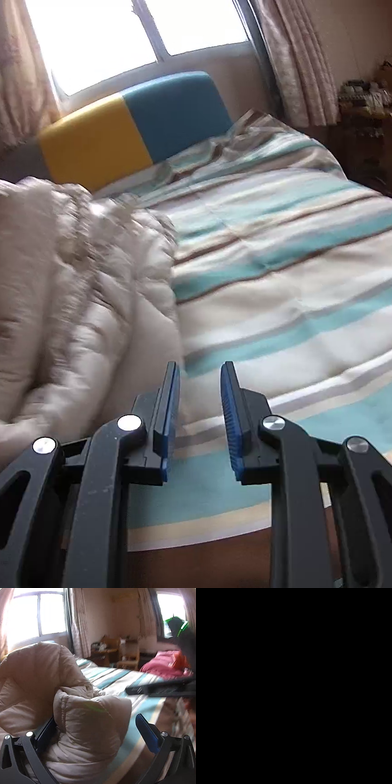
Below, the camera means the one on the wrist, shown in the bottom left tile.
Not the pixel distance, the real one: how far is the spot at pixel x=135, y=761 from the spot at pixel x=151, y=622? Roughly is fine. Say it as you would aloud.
Two hundred sixty centimetres.
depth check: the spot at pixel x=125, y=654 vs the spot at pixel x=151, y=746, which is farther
The spot at pixel x=125, y=654.
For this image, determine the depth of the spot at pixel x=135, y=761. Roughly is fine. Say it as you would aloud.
Nine centimetres.
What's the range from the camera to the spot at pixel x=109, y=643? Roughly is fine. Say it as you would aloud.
One hundred eighty-seven centimetres.
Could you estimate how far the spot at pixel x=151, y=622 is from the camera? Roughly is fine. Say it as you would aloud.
One hundred sixty-one centimetres.
